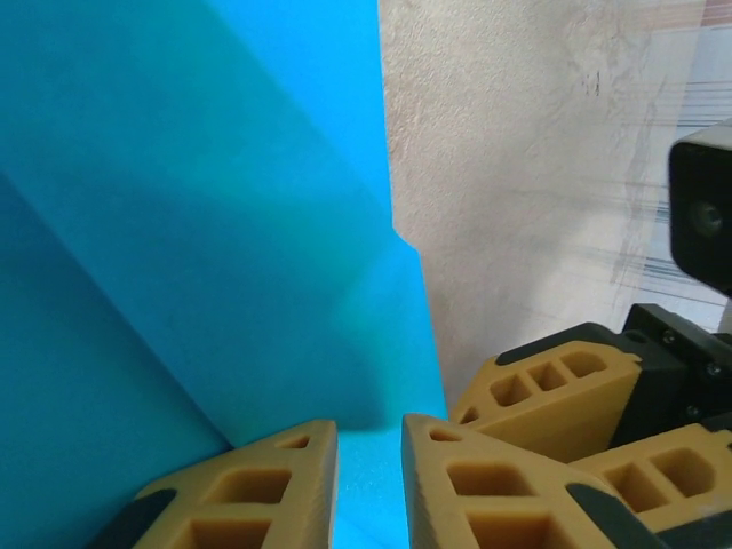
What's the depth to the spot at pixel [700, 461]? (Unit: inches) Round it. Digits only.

4

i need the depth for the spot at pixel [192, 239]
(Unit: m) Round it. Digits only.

0.06

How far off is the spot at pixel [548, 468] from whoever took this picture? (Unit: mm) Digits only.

67

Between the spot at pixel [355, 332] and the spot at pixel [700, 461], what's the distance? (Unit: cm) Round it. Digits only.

8

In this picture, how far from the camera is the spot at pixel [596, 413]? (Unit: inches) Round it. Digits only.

5

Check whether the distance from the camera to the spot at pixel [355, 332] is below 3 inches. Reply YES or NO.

NO

